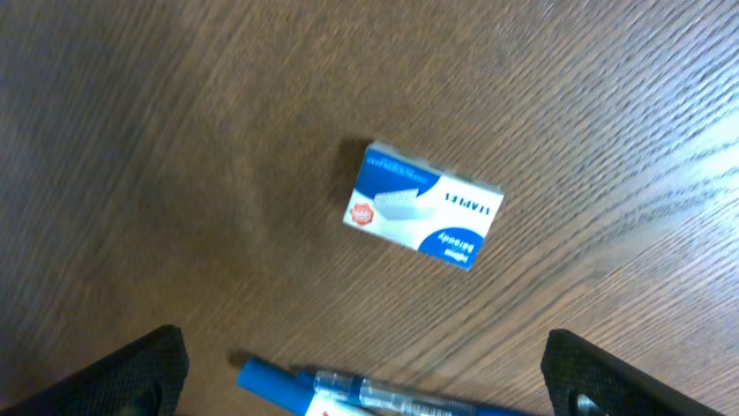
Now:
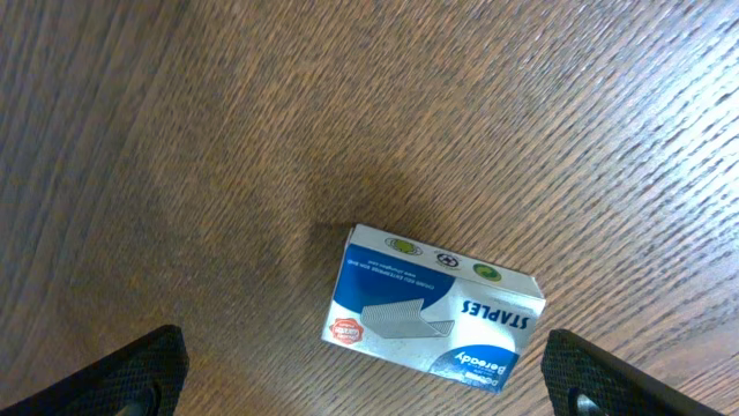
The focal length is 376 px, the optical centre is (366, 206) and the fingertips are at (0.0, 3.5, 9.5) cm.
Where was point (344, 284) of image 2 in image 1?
[363, 177]
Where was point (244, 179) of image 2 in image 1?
[295, 105]
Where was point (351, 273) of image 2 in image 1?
[368, 169]
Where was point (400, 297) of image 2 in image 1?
[401, 188]
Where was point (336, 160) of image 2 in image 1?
[362, 93]
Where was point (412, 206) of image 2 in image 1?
[414, 129]
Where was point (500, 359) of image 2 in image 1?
[469, 240]
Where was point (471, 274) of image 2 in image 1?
[453, 175]
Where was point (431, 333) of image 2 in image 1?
[422, 216]
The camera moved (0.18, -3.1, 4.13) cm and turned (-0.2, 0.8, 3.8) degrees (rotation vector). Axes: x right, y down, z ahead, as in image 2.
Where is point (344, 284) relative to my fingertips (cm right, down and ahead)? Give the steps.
Match in image 1: (363, 177)
Lens distortion: small
With the camera's turn undone = (363, 177) rotated by (0.2, -0.8, -3.8) degrees = (356, 176)
Parallax in y = 176 - 284 = -108 px
Pixels from centre = 176 - 206 = -30 px
Depth = (focal length * move down - pixels from centre * move ahead) / parallax = (376 * (-3.1) - (-30) * 4.13) / (-108) = (-1165.6 - (-123.9)) / (-108) = -1041.7 / (-108) = 9.6 cm
Right of the camera = (x - centre x) * depth / focal length = (344 - 366) * 9.6 / 376 = -0.6 cm
Down from the camera = (y - centre y) * depth / focal length = (284 - 206) * 9.6 / 376 = 2.0 cm
From the fingertips = (right, down, depth) - fingertips = (-0.6, 2.0, 9.6) - (0.0, 3.5, 9.5) = (-0.6, -1.5, 0.1) cm
Is that point where the fingertips would close? maybe
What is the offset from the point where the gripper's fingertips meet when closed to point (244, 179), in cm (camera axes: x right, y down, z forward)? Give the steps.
Match in image 1: (295, 105)
Lens distortion: small
With the camera's turn undone = (295, 105) rotated by (0.2, -0.8, -3.8) degrees = (283, 108)
Parallax in y = 108 - 179 = -71 px
Pixels from centre = 108 - 206 = -98 px
Depth = (focal length * move down - pixels from centre * move ahead) / parallax = (376 * (-3.1) - (-98) * 4.13) / (-71) = (-1165.6 - (-404.74)) / (-71) = -760.86 / (-71) = 10.7 cm
Right of the camera = (x - centre x) * depth / focal length = (244 - 366) * 10.7 / 376 = -3.5 cm
Down from the camera = (y - centre y) * depth / focal length = (179 - 206) * 10.7 / 376 = -0.8 cm
From the fingertips = (right, down, depth) - fingertips = (-3.5, -0.8, 10.7) - (0.0, 3.5, 9.5) = (-3.5, -4.3, 1.2) cm
Is that point where the fingertips would close? no
